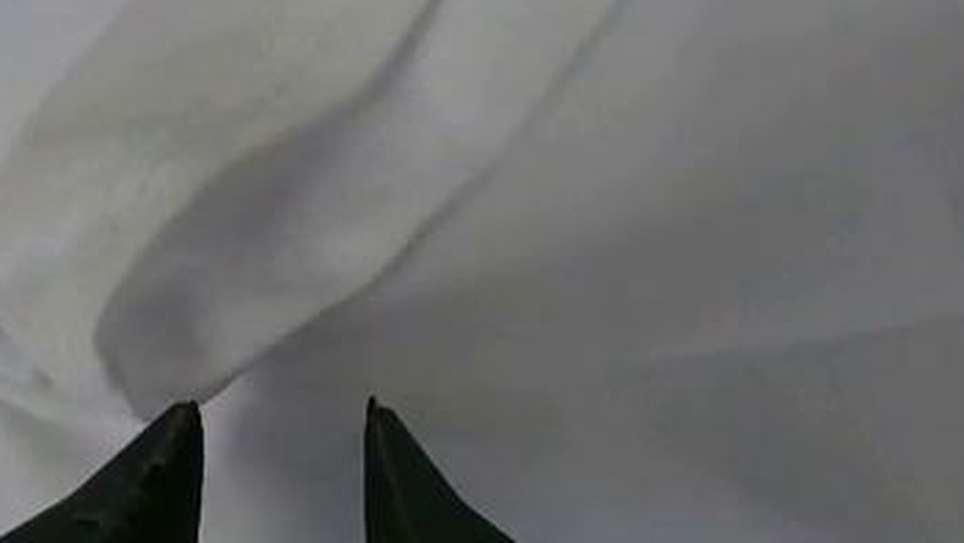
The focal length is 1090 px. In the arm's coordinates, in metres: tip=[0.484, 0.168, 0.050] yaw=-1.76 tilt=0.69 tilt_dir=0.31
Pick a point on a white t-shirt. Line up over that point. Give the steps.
White t-shirt: pixel (326, 56)
Where the gripper would land: (356, 363)
Gap right in the picture ≈ -0.005 m
Gap up in the picture ≈ 0.049 m
Picture right, in the arm's axes = (cos(yaw), sin(yaw)) = (cos(-1.76), sin(-1.76)) = (-0.188, -0.982)
Picture up, in the arm's axes = (-sin(yaw), cos(yaw)) = (0.982, -0.188)
Move = gap right · picture right + gap up · picture up = -0.005 · (-0.188, -0.982) + 0.049 · (0.982, -0.188) = (0.049, -0.004) m
Goal = tip + move = (0.484, 0.168) + (0.049, -0.004) = (0.533, 0.164) m
Length of the move = √(0.049² + (-0.004)²) = 0.049 m
Already lined up (within 0.02 m)? 0.049 ≥ 0.02, so no
